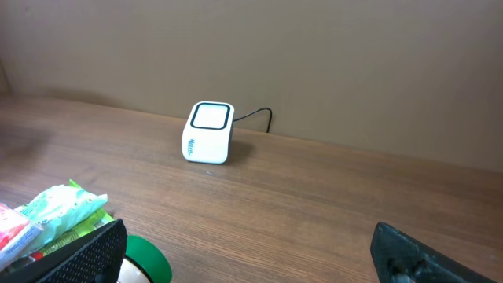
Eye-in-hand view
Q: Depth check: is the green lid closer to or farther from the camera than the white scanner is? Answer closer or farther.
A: closer
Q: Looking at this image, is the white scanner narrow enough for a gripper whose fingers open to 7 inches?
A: yep
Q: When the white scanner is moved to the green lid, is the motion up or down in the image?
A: down
